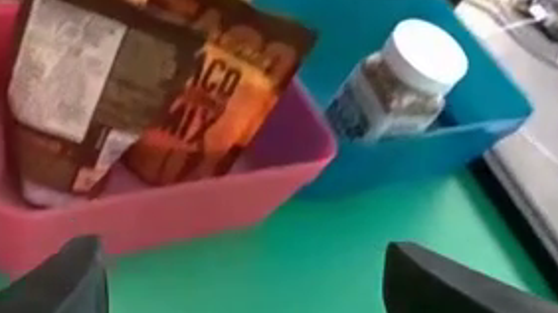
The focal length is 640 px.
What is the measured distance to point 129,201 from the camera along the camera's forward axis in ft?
0.881

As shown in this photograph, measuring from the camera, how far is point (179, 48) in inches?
10.79

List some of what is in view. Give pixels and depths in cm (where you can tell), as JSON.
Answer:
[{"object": "blue tray", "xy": [424, 131]}, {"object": "pink tray", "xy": [145, 218], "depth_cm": 29.4}]

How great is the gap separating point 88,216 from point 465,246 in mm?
274

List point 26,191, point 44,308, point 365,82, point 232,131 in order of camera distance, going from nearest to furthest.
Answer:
1. point 44,308
2. point 26,191
3. point 232,131
4. point 365,82

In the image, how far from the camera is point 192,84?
0.320 m

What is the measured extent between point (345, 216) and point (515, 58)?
7.892ft

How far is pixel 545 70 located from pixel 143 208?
2646 mm

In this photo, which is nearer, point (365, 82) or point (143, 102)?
point (143, 102)

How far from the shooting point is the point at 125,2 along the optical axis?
0.862 ft

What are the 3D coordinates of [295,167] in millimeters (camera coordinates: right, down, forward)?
(7, 5, 322)

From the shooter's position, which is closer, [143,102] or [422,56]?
[143,102]

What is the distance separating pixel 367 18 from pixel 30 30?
0.909ft

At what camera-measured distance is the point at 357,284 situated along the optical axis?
38.4cm

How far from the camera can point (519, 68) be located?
258.8cm

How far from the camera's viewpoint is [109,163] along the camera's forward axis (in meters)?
0.304

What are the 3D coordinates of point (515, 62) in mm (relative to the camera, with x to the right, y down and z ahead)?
(895, -361, 2596)

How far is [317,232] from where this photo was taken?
39.5cm
